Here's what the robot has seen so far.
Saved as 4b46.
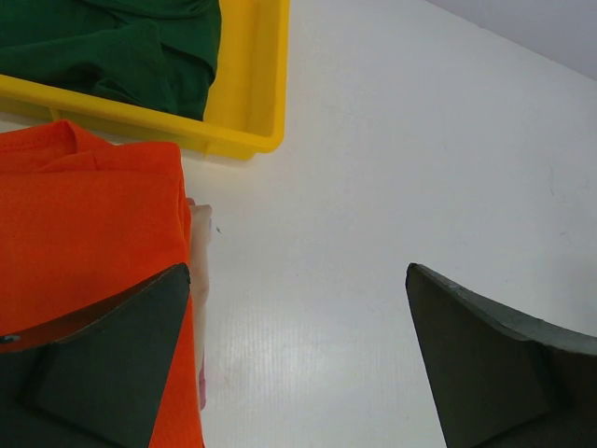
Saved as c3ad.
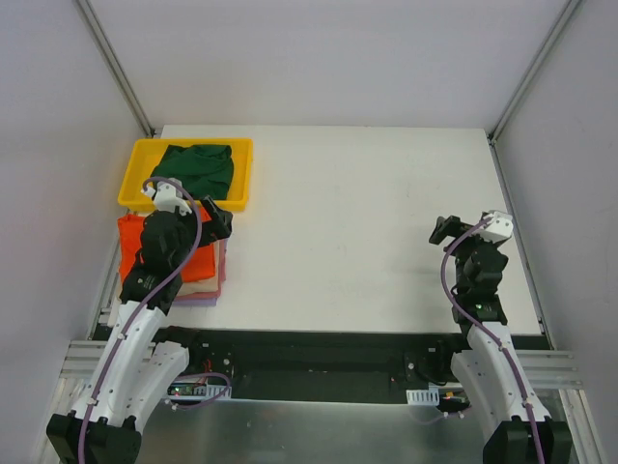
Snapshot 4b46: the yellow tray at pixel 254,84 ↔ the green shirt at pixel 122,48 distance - 5.1 inches
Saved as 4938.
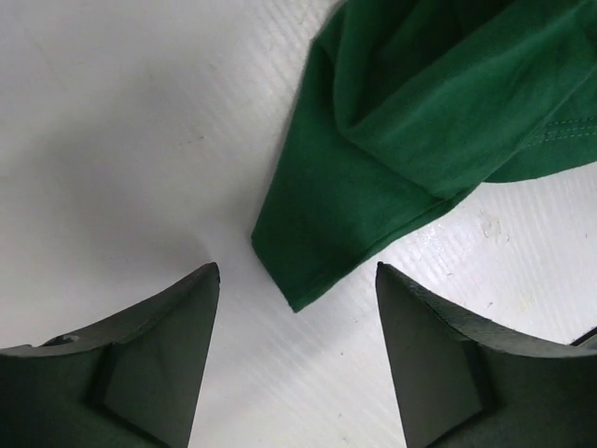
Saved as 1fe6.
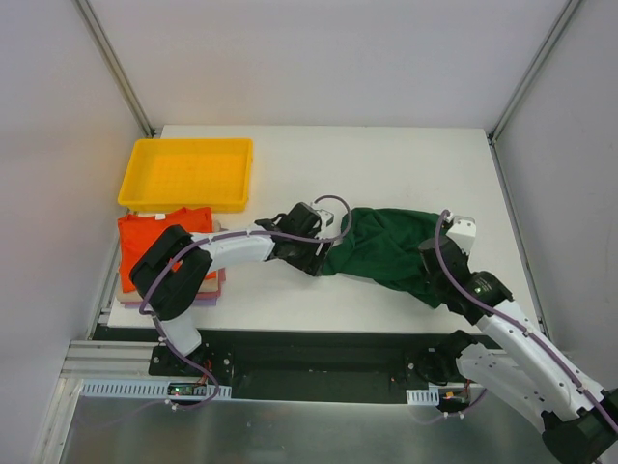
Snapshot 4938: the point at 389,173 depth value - 5.8 inches
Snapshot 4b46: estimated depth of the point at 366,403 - 14.2 inches
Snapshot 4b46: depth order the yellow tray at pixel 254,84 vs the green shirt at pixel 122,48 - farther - the yellow tray
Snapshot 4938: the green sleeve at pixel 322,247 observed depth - 6.2 inches
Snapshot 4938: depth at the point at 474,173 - 5.8 inches
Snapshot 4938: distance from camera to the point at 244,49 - 4.9 inches
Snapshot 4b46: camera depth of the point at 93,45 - 11.5 inches
